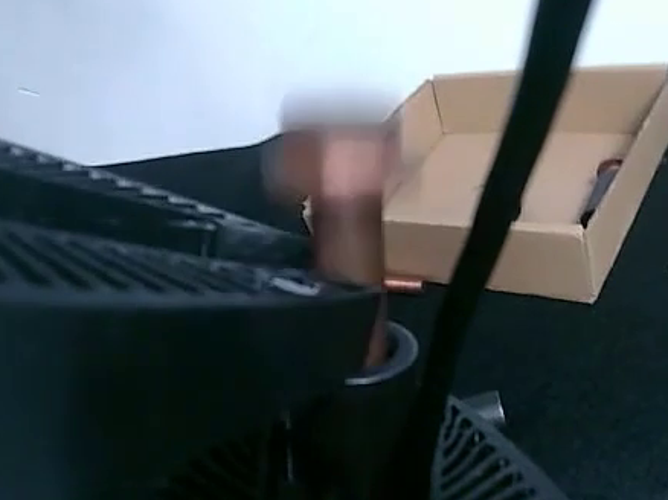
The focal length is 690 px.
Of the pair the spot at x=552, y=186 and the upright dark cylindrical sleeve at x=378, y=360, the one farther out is the spot at x=552, y=186.
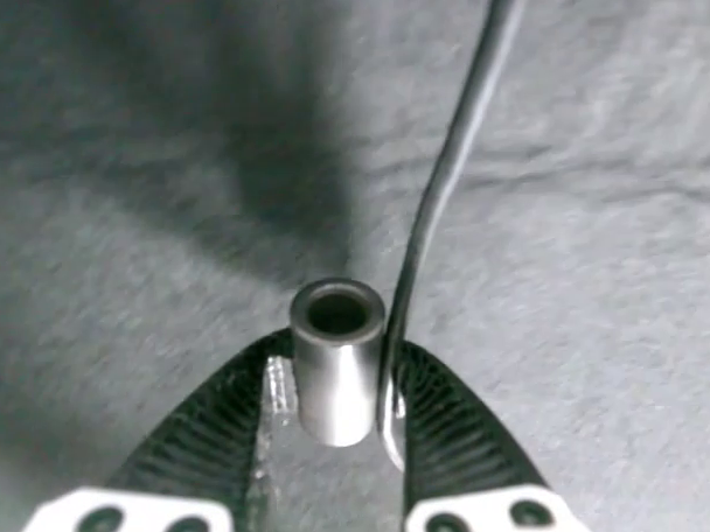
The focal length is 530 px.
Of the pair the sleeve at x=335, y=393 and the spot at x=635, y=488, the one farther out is the spot at x=635, y=488.
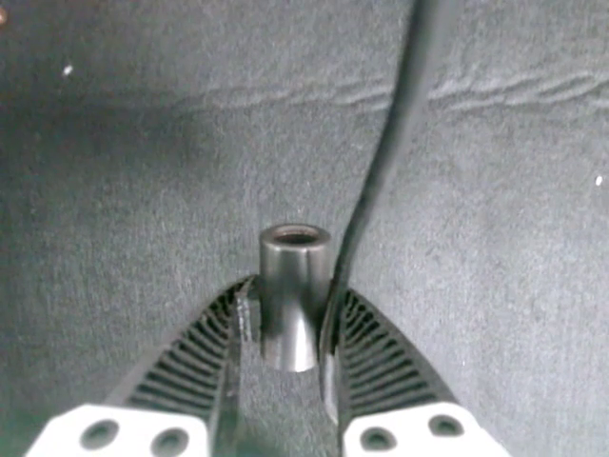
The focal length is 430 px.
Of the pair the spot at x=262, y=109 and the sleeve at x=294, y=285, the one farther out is the spot at x=262, y=109.
